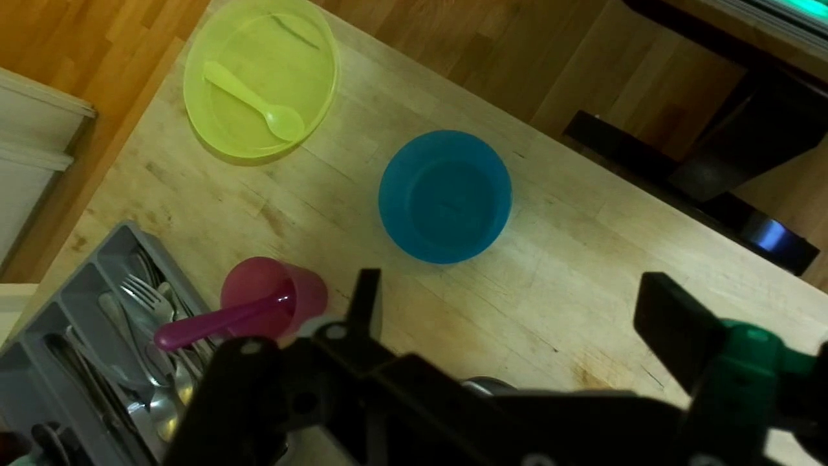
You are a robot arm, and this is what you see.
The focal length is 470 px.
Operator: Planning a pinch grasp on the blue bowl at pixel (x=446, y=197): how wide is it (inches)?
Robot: 4.7 inches
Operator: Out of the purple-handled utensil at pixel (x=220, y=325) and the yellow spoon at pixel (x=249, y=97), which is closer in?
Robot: The purple-handled utensil
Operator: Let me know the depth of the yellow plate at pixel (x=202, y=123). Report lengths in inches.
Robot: 20.9 inches
